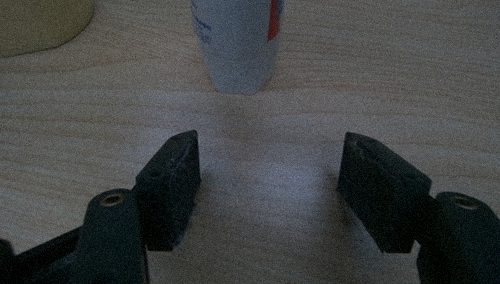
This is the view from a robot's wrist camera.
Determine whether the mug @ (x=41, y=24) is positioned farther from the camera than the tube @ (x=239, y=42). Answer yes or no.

yes

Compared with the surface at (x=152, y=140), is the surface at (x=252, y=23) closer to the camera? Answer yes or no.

yes

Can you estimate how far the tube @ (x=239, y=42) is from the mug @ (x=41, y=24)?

10.9 centimeters

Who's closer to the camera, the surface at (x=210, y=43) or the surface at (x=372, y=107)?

the surface at (x=210, y=43)

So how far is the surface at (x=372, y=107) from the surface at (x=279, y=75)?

5.0 centimeters

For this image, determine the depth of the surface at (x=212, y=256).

9.4 centimeters

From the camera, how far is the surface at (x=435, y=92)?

13.2 centimeters

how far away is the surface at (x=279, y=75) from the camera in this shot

13.6 centimeters

